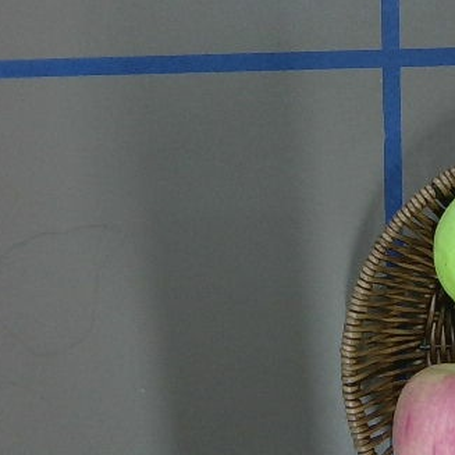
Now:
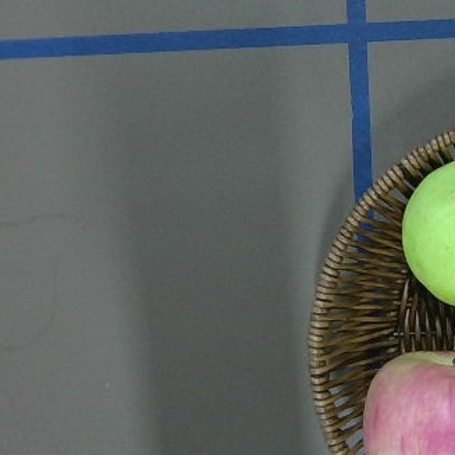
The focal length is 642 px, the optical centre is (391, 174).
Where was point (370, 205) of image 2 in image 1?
[404, 222]
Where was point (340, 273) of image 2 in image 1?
[373, 286]
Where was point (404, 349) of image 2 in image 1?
[430, 362]
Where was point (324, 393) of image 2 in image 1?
[355, 401]
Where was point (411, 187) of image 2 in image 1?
[442, 205]
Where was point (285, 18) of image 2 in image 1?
[323, 43]
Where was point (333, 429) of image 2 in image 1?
[363, 436]
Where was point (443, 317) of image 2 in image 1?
out of view
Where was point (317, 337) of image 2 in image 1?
[350, 347]
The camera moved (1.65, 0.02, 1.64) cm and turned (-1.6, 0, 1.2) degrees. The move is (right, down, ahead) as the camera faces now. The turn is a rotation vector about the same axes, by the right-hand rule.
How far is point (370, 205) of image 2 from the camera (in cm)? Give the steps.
Match in image 1: (404, 222)
Lens distortion: small
Corrected for the turn = (404, 222) rotated by (1.6, 0, -1.2) degrees = (405, 204)
Disparity in x = 405 - 370 = 35 px
Pixels from centre = 405 - 391 = 14 px
Depth = (focal length × move right - pixels from centre × move ahead) / disparity = (642 × 1.65 - 14 × 1.64) / 35 = (1059.3 - 22.96) / 35 = 1036.34 / 35 = 29.6 cm
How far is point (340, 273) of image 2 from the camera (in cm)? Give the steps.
Match in image 1: (373, 286)
Lens distortion: small
Corrected for the turn = (373, 286) rotated by (1.6, 0, -1.2) degrees = (375, 268)
Disparity in x = 375 - 340 = 35 px
Pixels from centre = 375 - 391 = -16 px
Depth = (focal length × move right - pixels from centre × move ahead) / disparity = (642 × 1.65 - (-16) × 1.64) / 35 = (1059.3 - (-26.24)) / 35 = 1085.54 / 35 = 31.0 cm
